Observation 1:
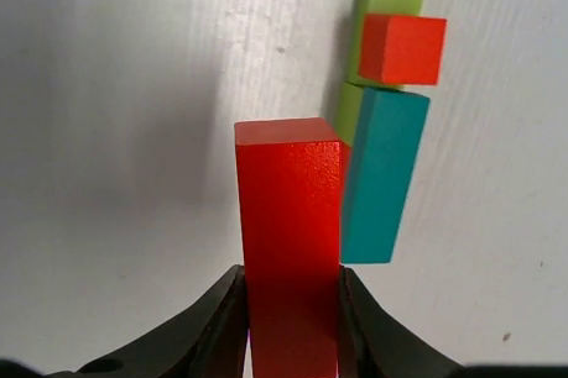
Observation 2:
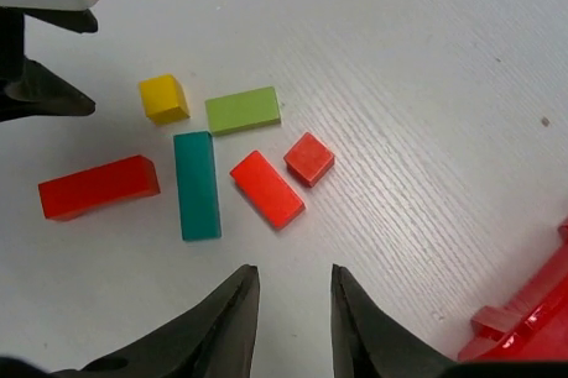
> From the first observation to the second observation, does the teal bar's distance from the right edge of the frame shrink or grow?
grow
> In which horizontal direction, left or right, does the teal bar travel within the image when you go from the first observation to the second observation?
left
